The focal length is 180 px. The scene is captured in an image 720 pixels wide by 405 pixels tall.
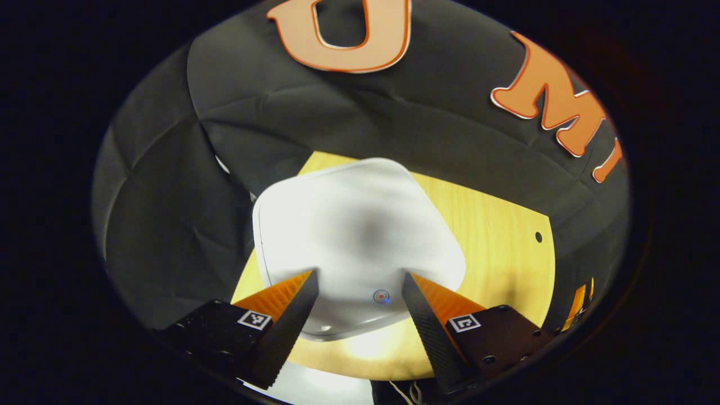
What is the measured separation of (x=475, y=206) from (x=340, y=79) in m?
0.620

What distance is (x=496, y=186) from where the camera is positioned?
1.607ft

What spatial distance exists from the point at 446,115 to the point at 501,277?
58.9 cm

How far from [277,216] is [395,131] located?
14.75 inches

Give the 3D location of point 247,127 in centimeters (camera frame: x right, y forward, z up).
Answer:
(-36.3, 45.7, 29.2)

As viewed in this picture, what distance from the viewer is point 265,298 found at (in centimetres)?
9.4

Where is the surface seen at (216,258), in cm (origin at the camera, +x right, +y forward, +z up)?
(-58.6, 54.2, -24.7)

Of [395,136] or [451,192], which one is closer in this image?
[395,136]

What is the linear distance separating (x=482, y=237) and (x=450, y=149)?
0.349m

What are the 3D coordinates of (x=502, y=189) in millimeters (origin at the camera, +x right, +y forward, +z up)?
(516, 489, 67)

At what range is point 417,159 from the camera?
1.653 ft

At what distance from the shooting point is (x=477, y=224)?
0.523 m

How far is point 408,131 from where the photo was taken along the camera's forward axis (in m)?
0.408

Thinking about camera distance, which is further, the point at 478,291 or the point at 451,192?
the point at 451,192

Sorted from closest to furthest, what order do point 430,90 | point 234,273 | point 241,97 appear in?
point 430,90 < point 241,97 < point 234,273

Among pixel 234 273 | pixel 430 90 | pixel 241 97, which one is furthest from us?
pixel 234 273

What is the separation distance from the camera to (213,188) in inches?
20.70

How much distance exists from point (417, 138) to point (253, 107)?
476 mm

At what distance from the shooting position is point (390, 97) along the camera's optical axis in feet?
1.060

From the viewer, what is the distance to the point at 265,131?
49.6 centimetres

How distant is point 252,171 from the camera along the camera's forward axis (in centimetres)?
65.8

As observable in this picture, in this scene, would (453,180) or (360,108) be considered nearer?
(360,108)

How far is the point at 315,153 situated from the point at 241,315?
0.687 meters
